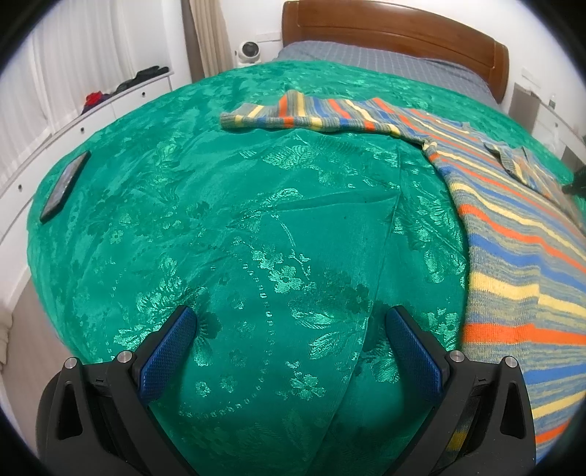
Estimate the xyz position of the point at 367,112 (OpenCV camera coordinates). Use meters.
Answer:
(0.098, -0.168, 0.244)

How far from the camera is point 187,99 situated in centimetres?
36.1

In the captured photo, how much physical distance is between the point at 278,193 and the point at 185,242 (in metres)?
0.063

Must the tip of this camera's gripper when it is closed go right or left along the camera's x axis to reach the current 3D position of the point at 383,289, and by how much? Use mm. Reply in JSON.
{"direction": "right", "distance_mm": 43}

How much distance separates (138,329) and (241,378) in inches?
2.21

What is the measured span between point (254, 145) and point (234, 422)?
0.198 m

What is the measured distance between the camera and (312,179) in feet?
0.484

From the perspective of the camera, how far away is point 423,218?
0.124 meters

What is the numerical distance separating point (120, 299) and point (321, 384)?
0.358 feet

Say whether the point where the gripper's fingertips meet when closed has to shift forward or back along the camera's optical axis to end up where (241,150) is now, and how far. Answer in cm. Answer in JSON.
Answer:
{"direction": "forward", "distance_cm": 5.0}

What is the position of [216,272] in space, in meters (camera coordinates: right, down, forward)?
(-0.036, 0.014, 0.105)

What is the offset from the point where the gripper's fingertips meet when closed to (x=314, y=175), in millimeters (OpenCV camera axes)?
(16, -81, 20)

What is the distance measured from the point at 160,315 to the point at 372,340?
0.320 ft

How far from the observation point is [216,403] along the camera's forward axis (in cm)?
7.0

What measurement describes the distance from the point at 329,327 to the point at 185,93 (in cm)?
57.6

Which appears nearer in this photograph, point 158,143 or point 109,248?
point 109,248

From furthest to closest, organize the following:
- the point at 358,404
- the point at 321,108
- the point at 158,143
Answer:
the point at 321,108 → the point at 158,143 → the point at 358,404

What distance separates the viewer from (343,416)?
68 millimetres

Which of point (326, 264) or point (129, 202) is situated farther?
point (129, 202)

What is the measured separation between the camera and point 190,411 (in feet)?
0.220

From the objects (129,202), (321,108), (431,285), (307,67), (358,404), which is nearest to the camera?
(358,404)

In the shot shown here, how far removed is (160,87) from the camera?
1375 mm

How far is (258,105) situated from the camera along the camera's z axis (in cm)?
27.4

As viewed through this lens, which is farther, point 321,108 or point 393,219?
point 321,108

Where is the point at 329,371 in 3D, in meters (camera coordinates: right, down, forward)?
(0.015, 0.051, 0.078)

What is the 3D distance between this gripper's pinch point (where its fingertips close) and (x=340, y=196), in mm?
71

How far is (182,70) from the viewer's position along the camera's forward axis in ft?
4.852
